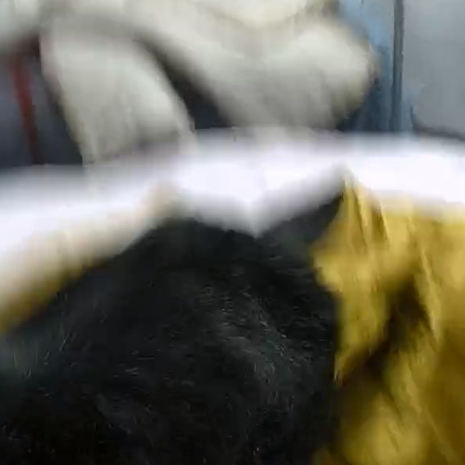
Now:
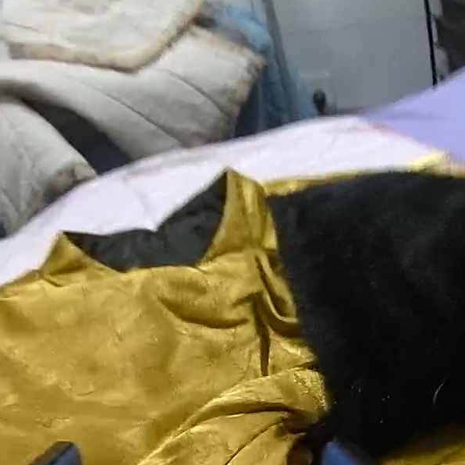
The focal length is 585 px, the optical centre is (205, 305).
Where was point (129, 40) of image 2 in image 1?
[254, 4]
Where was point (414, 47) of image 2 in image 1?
out of view
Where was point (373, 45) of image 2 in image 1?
out of view
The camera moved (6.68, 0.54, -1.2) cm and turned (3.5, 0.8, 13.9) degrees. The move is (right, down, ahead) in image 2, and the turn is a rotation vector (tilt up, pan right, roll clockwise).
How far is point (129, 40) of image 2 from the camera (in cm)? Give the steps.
Same point in image 1: (254, 4)
Lens distortion: too large to triangulate
Depth by eye ≈ 71.7 cm
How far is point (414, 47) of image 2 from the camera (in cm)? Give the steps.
Same point in image 1: out of view, so can't triangulate
Depth by eye ≈ 126.3 cm
